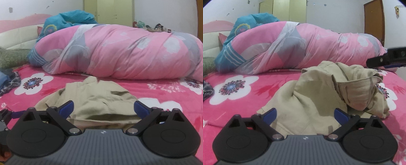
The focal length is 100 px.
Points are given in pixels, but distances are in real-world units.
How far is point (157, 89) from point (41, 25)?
1.451 metres

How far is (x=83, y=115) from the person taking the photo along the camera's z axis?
0.547ft

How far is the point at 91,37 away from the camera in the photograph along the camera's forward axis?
1.364 ft

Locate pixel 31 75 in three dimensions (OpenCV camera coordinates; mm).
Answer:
(-474, -41, 547)

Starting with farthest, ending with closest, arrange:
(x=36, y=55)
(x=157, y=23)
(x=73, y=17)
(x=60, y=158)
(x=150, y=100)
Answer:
(x=157, y=23)
(x=73, y=17)
(x=36, y=55)
(x=150, y=100)
(x=60, y=158)

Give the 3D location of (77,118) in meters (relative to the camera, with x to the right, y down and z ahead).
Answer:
(-0.041, 0.063, 0.160)

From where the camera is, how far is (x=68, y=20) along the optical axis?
2.252 ft

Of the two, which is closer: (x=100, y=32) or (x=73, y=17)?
(x=100, y=32)

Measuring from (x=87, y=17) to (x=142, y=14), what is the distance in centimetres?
162.4

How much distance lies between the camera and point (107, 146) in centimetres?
4.6

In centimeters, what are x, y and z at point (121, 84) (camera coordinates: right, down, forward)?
(8.5, 0.9, 42.3)

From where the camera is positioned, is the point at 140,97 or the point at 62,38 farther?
the point at 62,38

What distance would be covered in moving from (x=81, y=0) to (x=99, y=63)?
2138 millimetres

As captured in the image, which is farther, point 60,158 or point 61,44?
point 61,44

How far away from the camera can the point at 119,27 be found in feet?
1.535

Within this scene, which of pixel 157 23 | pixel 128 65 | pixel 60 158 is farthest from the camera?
pixel 157 23

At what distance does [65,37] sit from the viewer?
0.452 m

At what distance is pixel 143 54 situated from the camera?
1.248ft

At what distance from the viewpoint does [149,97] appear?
0.342 m

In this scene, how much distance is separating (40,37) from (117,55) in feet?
2.264

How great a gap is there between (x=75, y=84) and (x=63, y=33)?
324 millimetres

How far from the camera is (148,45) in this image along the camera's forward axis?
381 mm

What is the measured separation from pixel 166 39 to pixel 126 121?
1.437 ft
